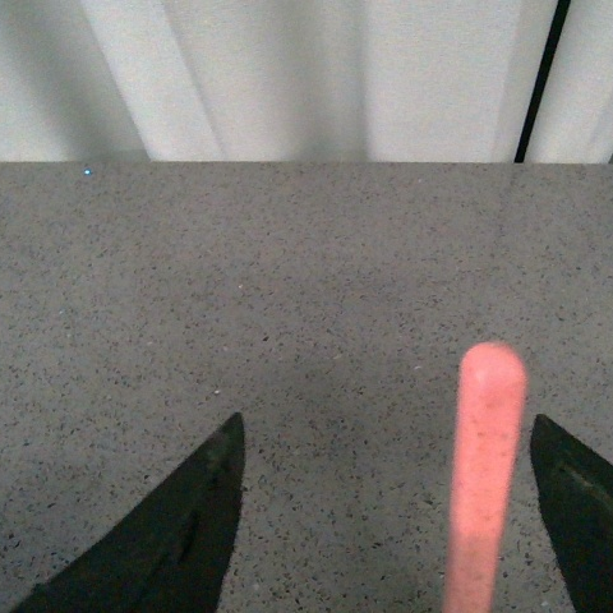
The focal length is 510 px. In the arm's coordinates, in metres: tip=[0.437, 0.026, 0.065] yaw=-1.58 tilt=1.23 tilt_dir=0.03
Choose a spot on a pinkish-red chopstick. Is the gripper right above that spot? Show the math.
Pinkish-red chopstick: at (484, 478)
Going straight down, the gripper lands at: (387, 599)
Gap right in the picture ≈ 0.013 m
Gap up in the picture ≈ -0.023 m, after correcting for the viewing angle (in raw pixels, the point is above the landing spot)
Picture right, in the arm's axes = (cos(yaw), sin(yaw)) = (cos(-1.58), sin(-1.58)) = (-0.009, -1.000)
Picture up, in the arm's axes = (-sin(yaw), cos(yaw)) = (1.000, -0.009)
Move = gap right × picture right + gap up × picture up = 0.013 × (-0.009, -1.000) + (-0.023) × (1.000, -0.009) = (-0.023, -0.013) m
New position = tip + move = (0.437, 0.026) + (-0.023, -0.013) = (0.414, 0.013) m
Length of the move = √((-0.023)² + (-0.013)²) = 0.026 m
Lined up (within 0.02 m)? 0.026 ≥ 0.02, so no
